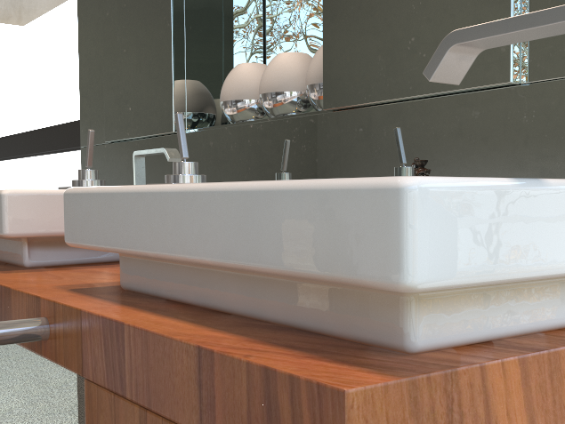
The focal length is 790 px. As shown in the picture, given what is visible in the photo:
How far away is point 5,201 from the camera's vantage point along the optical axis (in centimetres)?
146

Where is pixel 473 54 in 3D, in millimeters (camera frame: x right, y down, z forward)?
(177, -146, 724)

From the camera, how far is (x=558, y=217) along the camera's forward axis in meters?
0.67

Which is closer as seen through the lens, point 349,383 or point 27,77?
point 349,383

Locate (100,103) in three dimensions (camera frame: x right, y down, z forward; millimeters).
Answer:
(-477, -286, 2150)

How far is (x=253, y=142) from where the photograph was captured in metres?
1.52

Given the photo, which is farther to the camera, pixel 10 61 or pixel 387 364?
pixel 10 61

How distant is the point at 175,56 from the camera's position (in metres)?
1.76

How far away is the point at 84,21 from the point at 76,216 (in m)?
1.23

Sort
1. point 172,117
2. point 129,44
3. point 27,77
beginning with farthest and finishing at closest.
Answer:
point 27,77 > point 129,44 > point 172,117

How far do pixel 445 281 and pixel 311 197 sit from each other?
0.46 ft

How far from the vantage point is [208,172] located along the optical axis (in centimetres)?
167

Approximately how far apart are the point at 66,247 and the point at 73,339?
0.63 meters

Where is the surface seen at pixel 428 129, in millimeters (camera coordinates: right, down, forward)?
(209, -119, 1123)

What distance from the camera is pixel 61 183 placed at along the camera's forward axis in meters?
4.44

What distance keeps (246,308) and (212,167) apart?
0.83 meters

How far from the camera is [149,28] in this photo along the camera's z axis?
1845mm

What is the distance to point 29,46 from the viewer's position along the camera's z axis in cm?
480

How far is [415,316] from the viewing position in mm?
645

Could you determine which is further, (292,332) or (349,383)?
(292,332)

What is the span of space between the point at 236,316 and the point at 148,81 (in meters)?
1.09

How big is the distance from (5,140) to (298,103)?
2022 mm

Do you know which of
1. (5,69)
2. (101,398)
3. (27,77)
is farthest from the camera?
(5,69)
